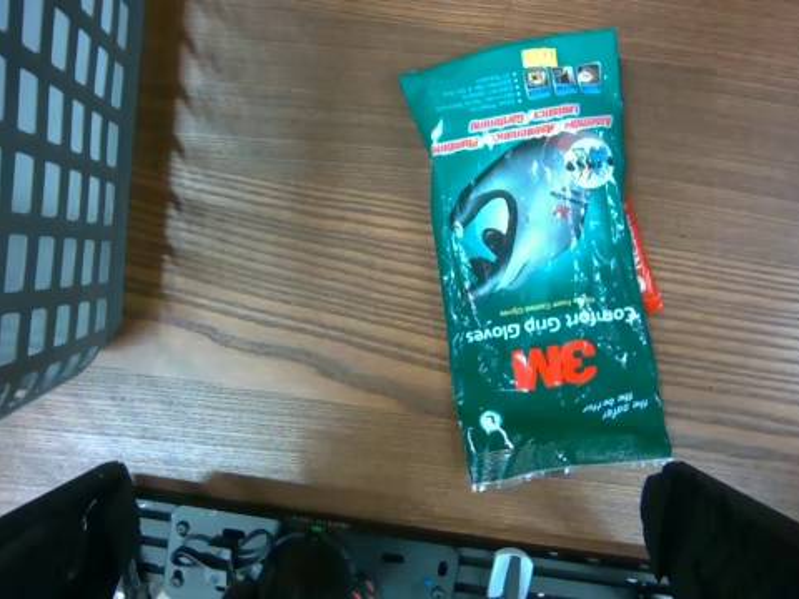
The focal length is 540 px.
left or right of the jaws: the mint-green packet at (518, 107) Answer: right
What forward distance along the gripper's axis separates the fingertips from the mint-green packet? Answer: 28.8 centimetres
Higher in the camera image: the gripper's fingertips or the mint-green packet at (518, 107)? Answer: the mint-green packet at (518, 107)
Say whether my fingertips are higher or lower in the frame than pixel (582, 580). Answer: higher
